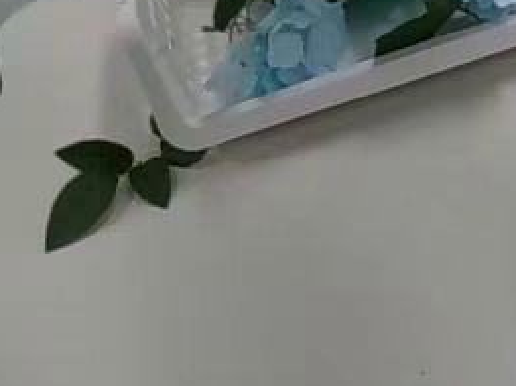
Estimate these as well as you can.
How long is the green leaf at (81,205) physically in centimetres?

6.5 cm.

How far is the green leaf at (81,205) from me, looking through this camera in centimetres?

57.6 cm.

